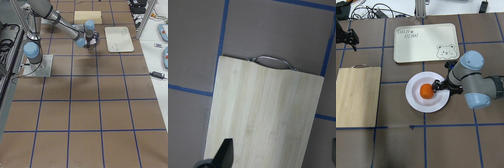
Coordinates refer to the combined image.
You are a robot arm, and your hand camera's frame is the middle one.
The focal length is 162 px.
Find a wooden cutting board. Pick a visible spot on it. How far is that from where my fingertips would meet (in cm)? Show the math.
Where the fingertips would meet: pixel (281, 142), depth ≈ 16.0 cm
Wooden cutting board: pixel (264, 115), depth ≈ 37.9 cm
Ahead = object depth - fingertip depth = 37.9 - 16.0 = 21.9 cm
Right of the fingertips ≈ -2.2 cm
Down from the fingertips ≈ 1.4 cm
Total distance = √(ahead² + right² + down²) = √(21.9² + (-2.2)² + 1.4²) = 22.1 cm
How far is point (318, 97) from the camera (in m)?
0.366
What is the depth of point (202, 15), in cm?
36.9
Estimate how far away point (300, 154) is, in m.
0.388
